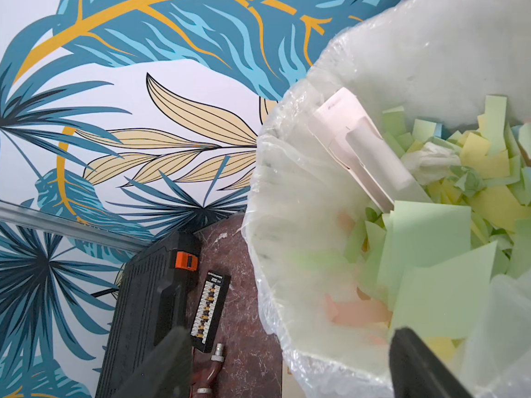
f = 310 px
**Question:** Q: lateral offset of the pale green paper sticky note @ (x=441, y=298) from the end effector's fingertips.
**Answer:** Right by 0.087 meters

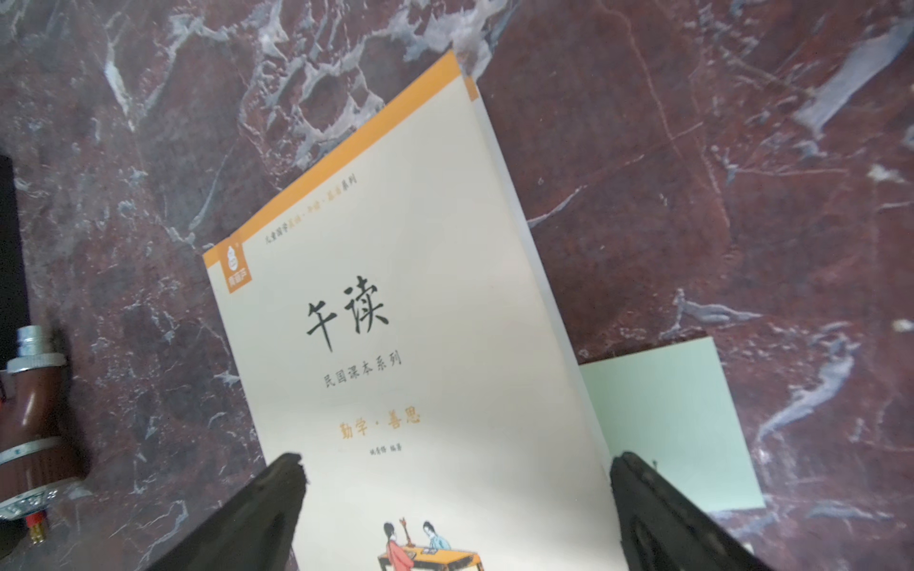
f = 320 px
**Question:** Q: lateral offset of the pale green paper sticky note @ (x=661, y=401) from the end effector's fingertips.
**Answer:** Right by 0.070 meters

